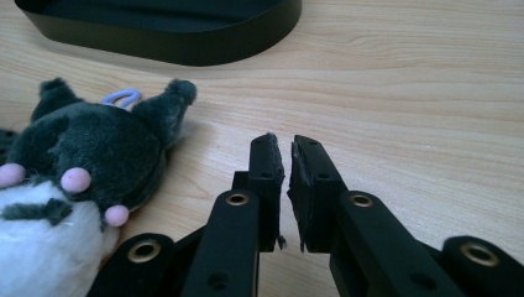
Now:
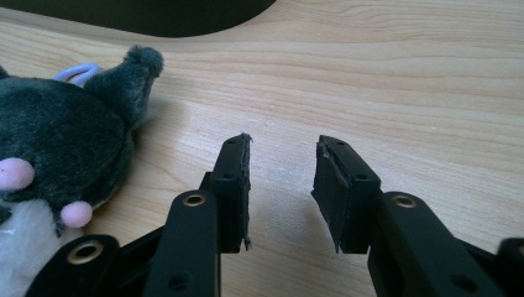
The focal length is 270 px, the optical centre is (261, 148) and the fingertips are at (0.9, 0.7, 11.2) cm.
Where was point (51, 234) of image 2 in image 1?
[97, 229]
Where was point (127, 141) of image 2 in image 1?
[161, 158]
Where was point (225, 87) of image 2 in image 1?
[243, 109]
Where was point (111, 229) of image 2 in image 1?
[145, 228]
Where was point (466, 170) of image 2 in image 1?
[456, 185]
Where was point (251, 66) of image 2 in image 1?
[266, 91]
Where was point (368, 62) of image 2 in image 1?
[371, 87]
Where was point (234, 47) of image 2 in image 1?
[251, 74]
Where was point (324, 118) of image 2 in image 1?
[328, 137]
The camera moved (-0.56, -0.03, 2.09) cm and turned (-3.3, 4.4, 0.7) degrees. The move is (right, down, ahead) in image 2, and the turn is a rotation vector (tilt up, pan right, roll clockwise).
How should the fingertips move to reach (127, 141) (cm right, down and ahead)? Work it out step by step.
Match in image 1: (161, 158)
Lens distortion: small, but the shift is too small to rely on once the turn is undone
Estimated depth ≈ 12.1 cm
Right of the camera = (x − centre x) × depth ÷ focal length = (127 − 261) × 12.1 ÷ 270 = -6.0 cm
Down from the camera = (y − centre y) × depth ÷ focal length = (141 − 148) × 12.1 ÷ 270 = -0.3 cm
From the fingertips = (right, down, depth) − fingertips = (-6.0, -0.3, 12.1) − (0.9, 0.7, 11.2) = (-6.9, -1.0, 0.9) cm
Is that point where the fingertips would close? no
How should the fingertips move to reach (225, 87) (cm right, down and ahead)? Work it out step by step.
Match in image 1: (243, 109)
Lens distortion: small
Corrected for the turn = (243, 109) rotated by (3.3, -4.4, -0.7) degrees = (221, 93)
Shift in y = 93 − 87 = 6 px, too small to triangulate
Estimated depth ≈ 15.7 cm
Right of the camera = (x − centre x) × depth ÷ focal length = (225 − 261) × 15.7 ÷ 270 = -2.1 cm
Down from the camera = (y − centre y) × depth ÷ focal length = (87 − 148) × 15.7 ÷ 270 = -3.5 cm
From the fingertips = (right, down, depth) − fingertips = (-2.1, -3.5, 15.7) − (0.9, 0.7, 11.2) = (-3.0, -4.2, 4.5) cm
Is that point where the fingertips would close? no
